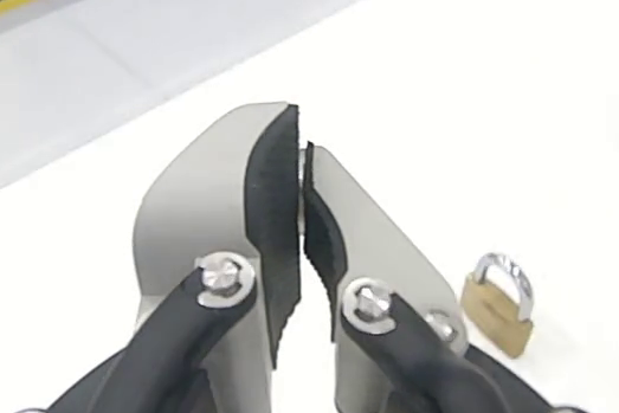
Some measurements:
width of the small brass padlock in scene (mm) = 43
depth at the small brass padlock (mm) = 310
